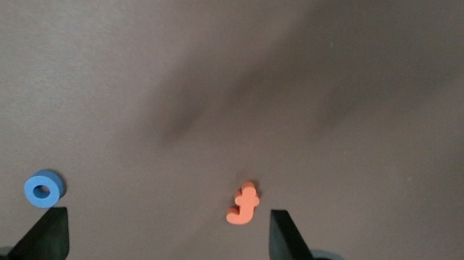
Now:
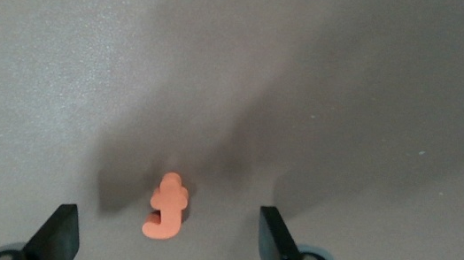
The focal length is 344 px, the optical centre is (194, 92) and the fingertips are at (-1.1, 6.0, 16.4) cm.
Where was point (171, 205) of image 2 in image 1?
[248, 203]
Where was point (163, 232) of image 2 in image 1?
[241, 219]
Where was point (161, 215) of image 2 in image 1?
[240, 209]
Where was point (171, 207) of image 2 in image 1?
[248, 204]
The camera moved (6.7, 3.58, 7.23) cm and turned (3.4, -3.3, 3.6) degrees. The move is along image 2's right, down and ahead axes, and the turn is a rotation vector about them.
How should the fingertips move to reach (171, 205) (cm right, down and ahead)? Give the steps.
In image 1: (248, 203)
Lens distortion: small
Corrected for the turn = (248, 203) rotated by (-3.4, 3.3, -3.6) degrees = (278, 223)
Disparity in x = 278 - 171 = 107 px
Pixels from centre = 278 - 194 = 84 px
Depth = (focal length · move right - pixels from centre · move ahead) / disparity = (344 · 6.7 - 84 · 7.23) / 107 = (2304.8 - 607.32) / 107 = 1697.48 / 107 = 15.9 cm
Right of the camera = (x - centre x) · depth / focal length = (171 - 194) · 15.9 / 344 = -1.1 cm
Down from the camera = (y - centre y) · depth / focal length = (205 - 92) · 15.9 / 344 = 5.2 cm
From the fingertips = (right, down, depth) - fingertips = (-1.1, 5.2, 15.9) - (-1.1, 6.0, 16.4) = (0.0, -0.8, -0.5) cm
Between the fingers? yes
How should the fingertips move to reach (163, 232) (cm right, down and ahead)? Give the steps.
In image 1: (241, 219)
Lens distortion: small
Corrected for the turn = (241, 219) rotated by (-3.4, 3.3, -3.6) degrees = (272, 240)
Disparity in x = 272 - 163 = 109 px
Pixels from centre = 272 - 194 = 78 px
Depth = (focal length · move right - pixels from centre · move ahead) / disparity = (344 · 6.7 - 78 · 7.23) / 109 = (2304.8 - 563.94) / 109 = 1740.86 / 109 = 16.0 cm
Right of the camera = (x - centre x) · depth / focal length = (163 - 194) · 16.0 / 344 = -1.4 cm
Down from the camera = (y - centre y) · depth / focal length = (232 - 92) · 16.0 / 344 = 6.5 cm
From the fingertips = (right, down, depth) - fingertips = (-1.4, 6.5, 16.0) - (-1.1, 6.0, 16.4) = (-0.3, 0.5, -0.4) cm
Between the fingers? yes
